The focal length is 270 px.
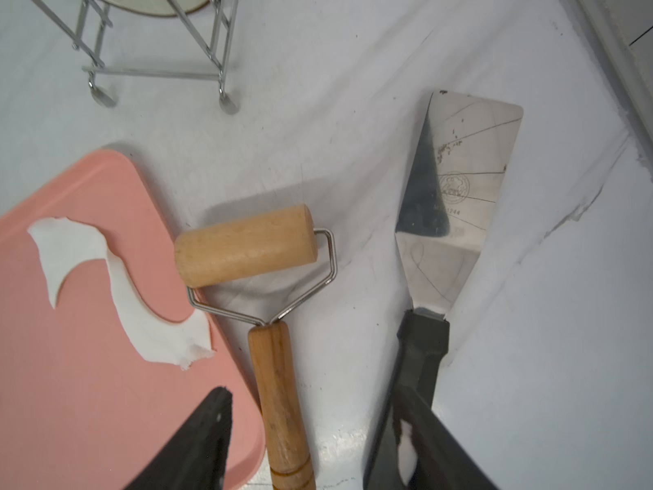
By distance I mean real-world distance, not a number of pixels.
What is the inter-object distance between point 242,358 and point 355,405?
0.293 feet

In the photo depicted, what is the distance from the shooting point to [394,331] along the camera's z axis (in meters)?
0.202

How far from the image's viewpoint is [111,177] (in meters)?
0.224

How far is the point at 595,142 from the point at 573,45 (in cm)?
7.3

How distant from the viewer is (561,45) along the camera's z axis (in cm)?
21.8

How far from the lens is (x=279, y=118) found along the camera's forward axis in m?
0.222

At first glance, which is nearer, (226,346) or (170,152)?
(226,346)

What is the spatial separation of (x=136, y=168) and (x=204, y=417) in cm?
21.7

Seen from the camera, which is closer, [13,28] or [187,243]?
[187,243]

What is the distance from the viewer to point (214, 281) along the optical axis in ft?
0.605

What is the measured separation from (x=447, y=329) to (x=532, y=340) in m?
0.066

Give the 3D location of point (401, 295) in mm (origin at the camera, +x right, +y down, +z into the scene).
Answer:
(54, 34, 204)

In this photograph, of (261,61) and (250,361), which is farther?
(261,61)

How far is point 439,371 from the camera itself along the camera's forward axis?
0.650 ft

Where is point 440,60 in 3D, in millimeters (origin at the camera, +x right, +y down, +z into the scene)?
(89, -135, 220)

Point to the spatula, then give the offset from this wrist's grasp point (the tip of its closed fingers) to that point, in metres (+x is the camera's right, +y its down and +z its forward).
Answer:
(461, 183), offset (0.104, -0.093, 0.115)

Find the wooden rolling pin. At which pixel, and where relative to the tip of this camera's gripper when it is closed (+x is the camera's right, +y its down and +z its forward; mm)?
(245, 245), offset (-48, -50, 78)

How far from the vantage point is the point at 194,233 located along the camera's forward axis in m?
0.178

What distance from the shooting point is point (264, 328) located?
0.179m
